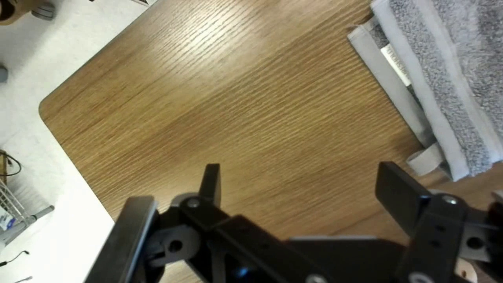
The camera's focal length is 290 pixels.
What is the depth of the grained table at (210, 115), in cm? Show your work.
Physical span ≈ 39.6 cm
Endpoints: (40, 109), (403, 122)
Span in pixels = sqrt((403 - 40)^2 + (122 - 109)^2) = 363 px
Depth = focal length * physical span / span in pixels = 290 * 39.6 / 363 = 31.6 cm
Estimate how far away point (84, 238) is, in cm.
126.6
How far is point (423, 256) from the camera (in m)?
0.08
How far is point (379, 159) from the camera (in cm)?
27.6
